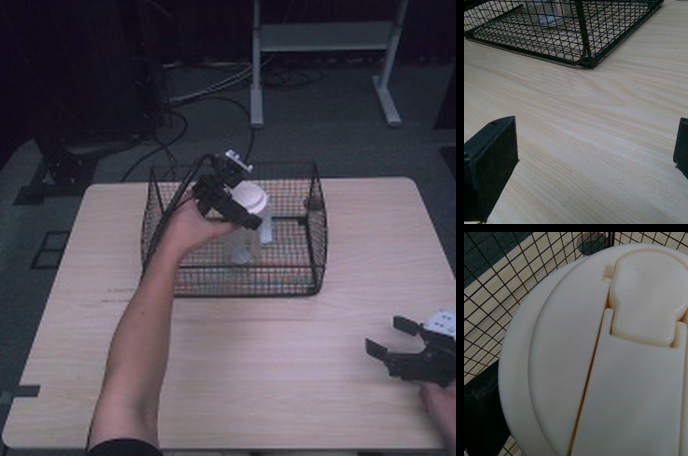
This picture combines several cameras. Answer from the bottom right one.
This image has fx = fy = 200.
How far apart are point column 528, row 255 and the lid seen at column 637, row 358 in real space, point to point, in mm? About 302 millimeters, straight-line.
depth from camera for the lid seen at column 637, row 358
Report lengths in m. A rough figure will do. It's roughly 0.06 meters from the lens.
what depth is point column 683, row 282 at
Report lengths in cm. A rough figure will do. About 7 centimeters.
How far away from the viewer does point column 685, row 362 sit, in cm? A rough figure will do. 6 centimeters, roughly.
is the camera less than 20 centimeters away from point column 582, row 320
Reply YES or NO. YES
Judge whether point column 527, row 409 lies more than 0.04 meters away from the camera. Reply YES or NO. YES
